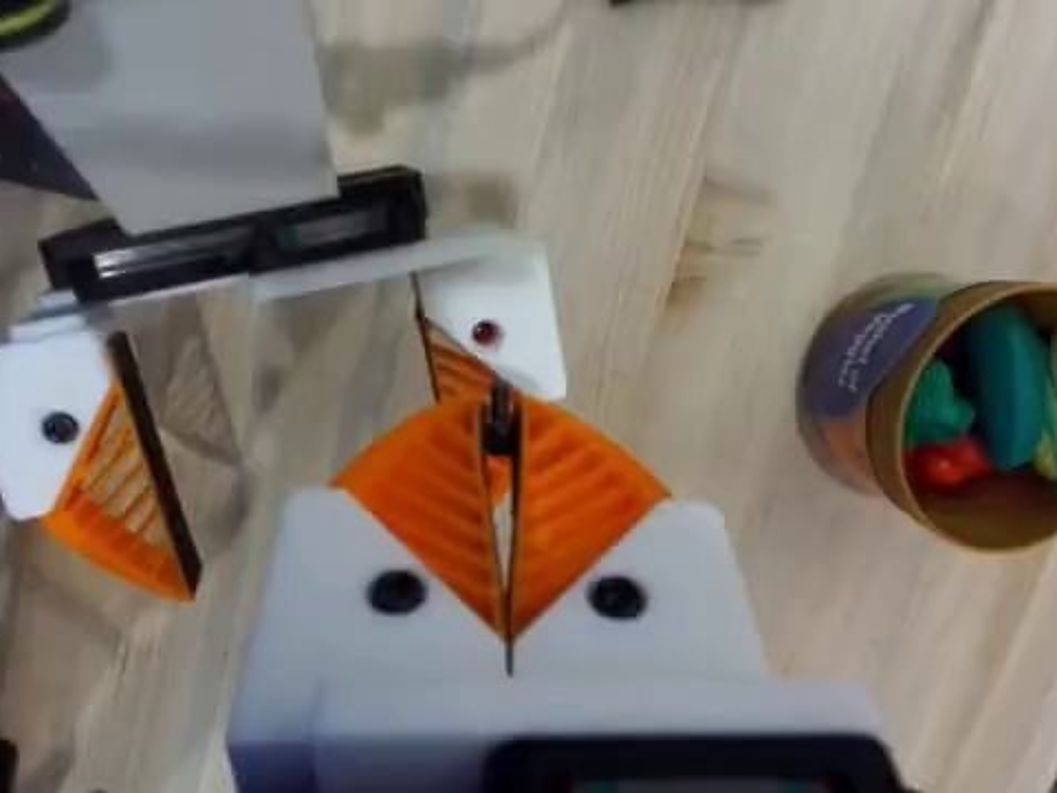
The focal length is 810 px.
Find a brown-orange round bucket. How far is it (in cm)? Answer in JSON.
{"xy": [1003, 514], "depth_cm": 43.8}
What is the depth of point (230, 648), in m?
0.45
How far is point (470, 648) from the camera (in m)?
0.13
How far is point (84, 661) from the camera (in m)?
0.44
